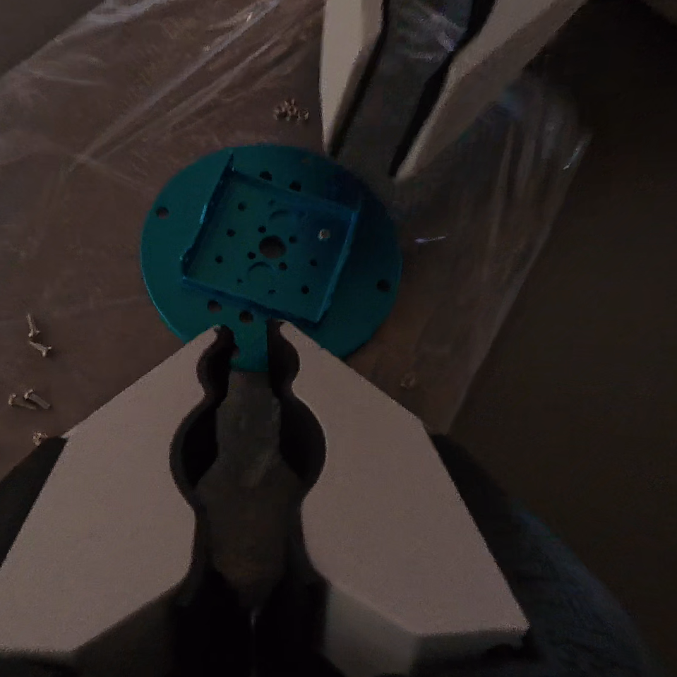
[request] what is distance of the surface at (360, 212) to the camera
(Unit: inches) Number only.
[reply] 7.3
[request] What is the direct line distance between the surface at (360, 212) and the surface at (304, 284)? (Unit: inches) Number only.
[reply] 1.2
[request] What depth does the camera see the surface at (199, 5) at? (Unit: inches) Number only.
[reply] 8.4
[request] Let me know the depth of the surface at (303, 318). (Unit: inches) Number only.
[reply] 6.6
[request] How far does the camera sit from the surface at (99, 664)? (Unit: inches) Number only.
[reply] 2.3
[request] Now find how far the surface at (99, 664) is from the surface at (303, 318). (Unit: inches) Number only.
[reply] 4.7
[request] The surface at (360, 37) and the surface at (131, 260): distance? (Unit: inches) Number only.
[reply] 3.3
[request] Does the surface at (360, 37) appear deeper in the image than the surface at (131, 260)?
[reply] No
